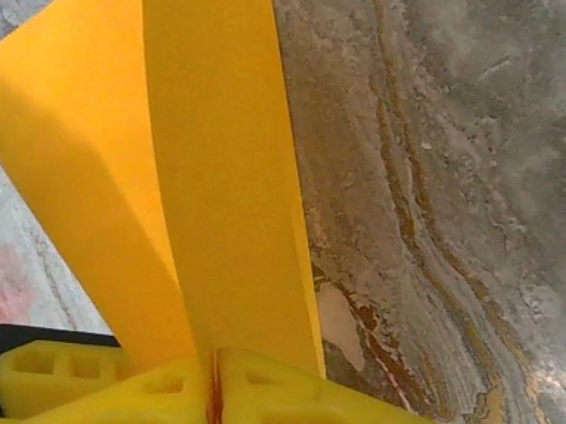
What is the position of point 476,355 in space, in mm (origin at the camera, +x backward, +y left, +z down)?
(-120, -37, 28)

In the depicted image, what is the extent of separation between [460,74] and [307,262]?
62 millimetres

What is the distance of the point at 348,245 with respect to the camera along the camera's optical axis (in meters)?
0.139

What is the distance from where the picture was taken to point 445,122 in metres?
0.113

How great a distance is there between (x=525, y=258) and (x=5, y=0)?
28.4 cm

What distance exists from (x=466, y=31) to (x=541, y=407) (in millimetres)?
69

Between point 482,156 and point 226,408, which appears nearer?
point 226,408

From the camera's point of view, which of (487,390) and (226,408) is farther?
(487,390)

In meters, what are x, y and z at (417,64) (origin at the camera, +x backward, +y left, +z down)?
(-0.115, -0.026, -0.029)

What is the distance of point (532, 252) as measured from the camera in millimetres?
107

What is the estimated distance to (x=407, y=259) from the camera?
0.418ft

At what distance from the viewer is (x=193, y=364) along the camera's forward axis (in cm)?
8.5

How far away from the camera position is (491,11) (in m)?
0.102

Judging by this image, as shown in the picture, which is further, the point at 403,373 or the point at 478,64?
the point at 403,373

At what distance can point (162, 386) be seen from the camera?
0.261 feet

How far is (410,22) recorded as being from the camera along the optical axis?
11.4 cm

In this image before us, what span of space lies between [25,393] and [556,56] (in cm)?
13.0

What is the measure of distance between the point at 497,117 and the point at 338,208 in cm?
4.4

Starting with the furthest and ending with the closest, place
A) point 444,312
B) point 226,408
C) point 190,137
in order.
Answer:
1. point 444,312
2. point 190,137
3. point 226,408

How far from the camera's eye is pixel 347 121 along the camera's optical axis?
13.1cm

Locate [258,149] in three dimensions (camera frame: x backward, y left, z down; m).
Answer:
(-0.123, 0.005, -0.014)

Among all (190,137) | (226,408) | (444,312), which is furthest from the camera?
(444,312)

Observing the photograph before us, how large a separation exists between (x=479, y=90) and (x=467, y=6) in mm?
15
